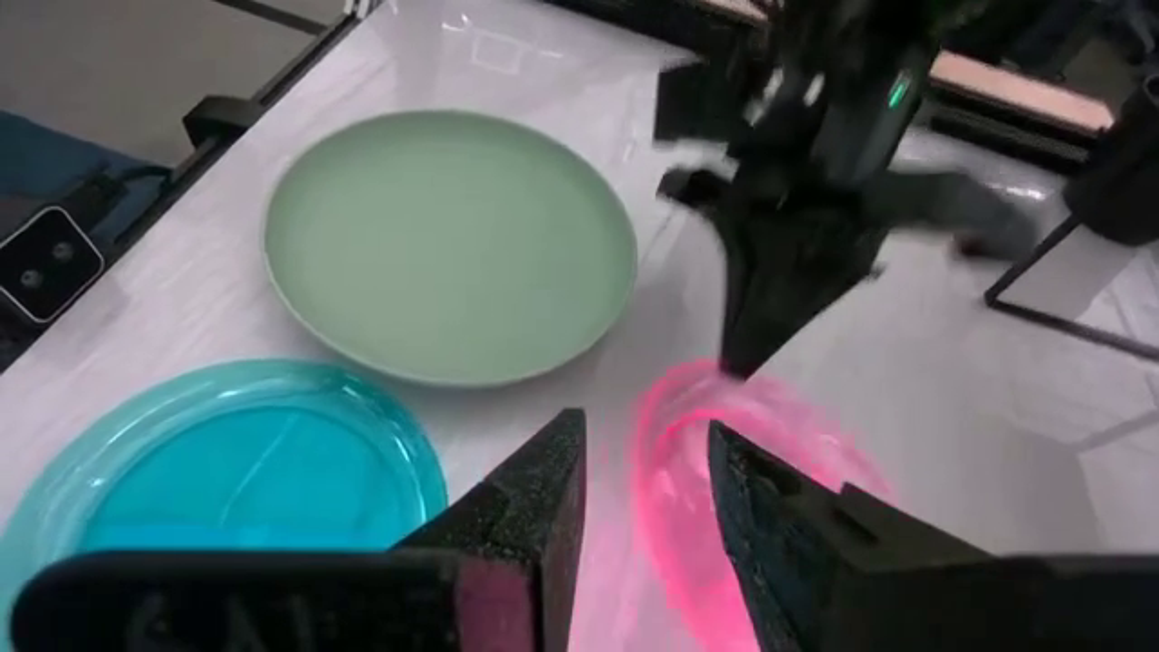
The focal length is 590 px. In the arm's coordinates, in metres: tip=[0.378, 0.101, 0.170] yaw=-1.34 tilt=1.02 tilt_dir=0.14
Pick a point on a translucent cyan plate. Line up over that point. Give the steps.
Translucent cyan plate: at (263, 455)
Going straight down, the gripper lands at: (544, 620)
Error right in the picture ≈ -0.125 m
Error up in the picture ≈ 0.058 m
Picture right, in the arm's axes = (cos(yaw), sin(yaw)) = (cos(-1.34), sin(-1.34)) = (0.229, -0.973)
Picture up, in the arm's axes = (-sin(yaw), cos(yaw)) = (0.973, 0.229)
Move = error right × picture right + error up × picture up = -0.125 × (0.229, -0.973) + 0.058 × (0.973, 0.229) = (0.028, 0.135) m
Target = tip + move = (0.378, 0.101) + (0.028, 0.135) = (0.406, 0.236) m
Distance to move = √(0.028² + 0.135²) = 0.138 m
Lined up before the move (within 0.02 m)? 0.138 ≥ 0.02, so no
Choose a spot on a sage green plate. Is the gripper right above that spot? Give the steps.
Sage green plate: at (453, 241)
Going straight down, the gripper lands at: (544, 620)
Error right in the picture ≈ -0.063 m
Error up in the picture ≈ 0.194 m
Picture right, in the arm's axes = (cos(yaw), sin(yaw)) = (cos(-1.34), sin(-1.34)) = (0.229, -0.973)
Picture up, in the arm's axes = (-sin(yaw), cos(yaw)) = (0.973, 0.229)
Move = error right × picture right + error up × picture up = -0.063 × (0.229, -0.973) + 0.194 × (0.973, 0.229) = (0.174, 0.106) m
Target = tip + move = (0.378, 0.101) + (0.174, 0.106) = (0.552, 0.207) m
Distance to move = √(0.174² + 0.106²) = 0.204 m
Lined up (within 0.02 m)? 0.204 ≥ 0.02, so no
